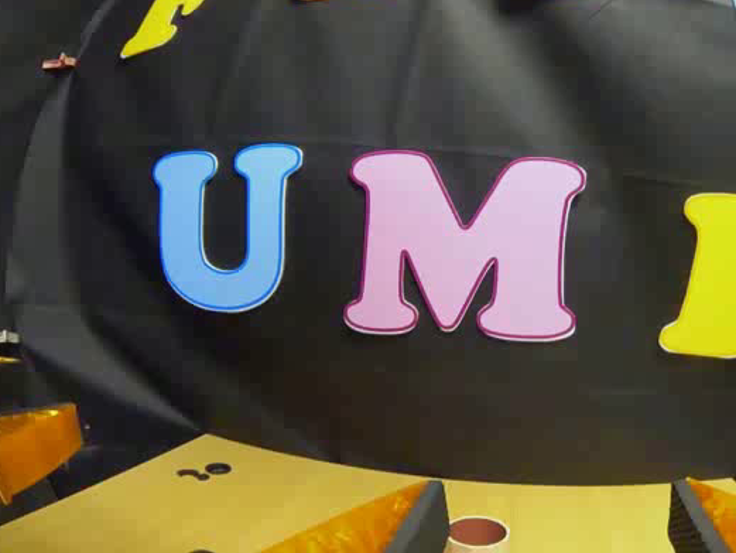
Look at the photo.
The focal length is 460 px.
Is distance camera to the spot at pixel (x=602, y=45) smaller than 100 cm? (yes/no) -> Yes
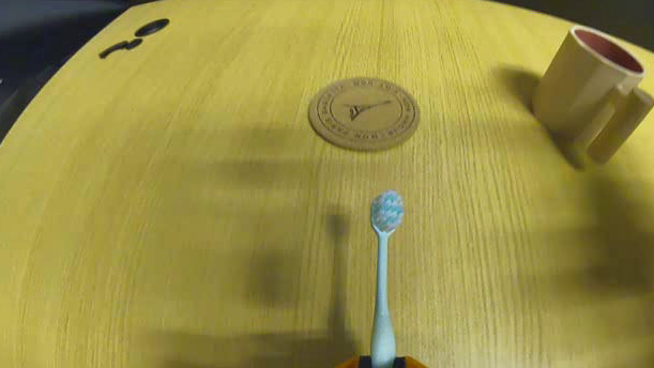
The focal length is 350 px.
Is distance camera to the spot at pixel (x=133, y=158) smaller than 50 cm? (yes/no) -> Yes
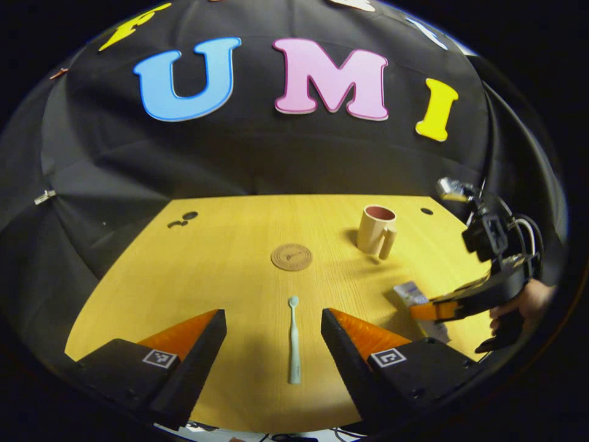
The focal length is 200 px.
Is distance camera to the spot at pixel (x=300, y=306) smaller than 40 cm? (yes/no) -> Yes
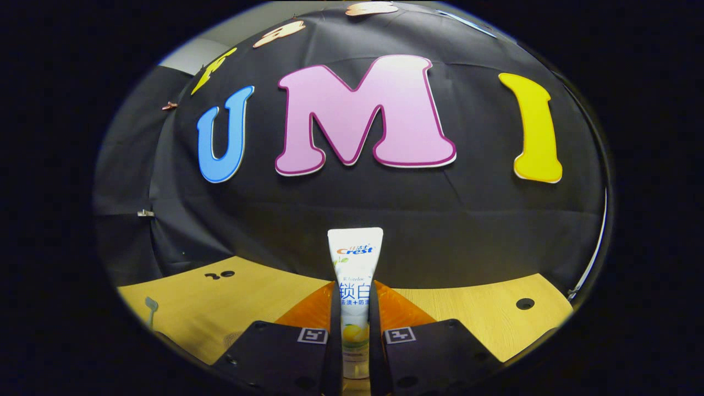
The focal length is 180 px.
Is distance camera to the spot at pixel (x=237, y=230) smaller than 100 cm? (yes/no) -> Yes
